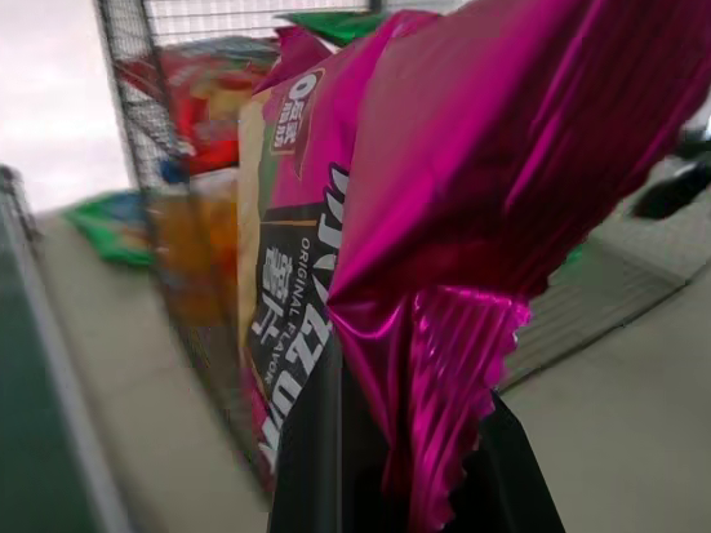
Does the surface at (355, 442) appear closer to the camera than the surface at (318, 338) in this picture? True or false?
true
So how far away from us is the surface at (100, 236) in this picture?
~54.9 centimeters
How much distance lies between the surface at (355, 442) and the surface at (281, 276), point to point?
~6.7 centimeters
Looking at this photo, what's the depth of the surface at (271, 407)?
~12.5 centimeters
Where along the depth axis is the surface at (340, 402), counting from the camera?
~6.4 centimeters
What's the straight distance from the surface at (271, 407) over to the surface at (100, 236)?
~50.4 centimeters
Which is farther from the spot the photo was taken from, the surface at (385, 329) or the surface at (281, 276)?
the surface at (281, 276)
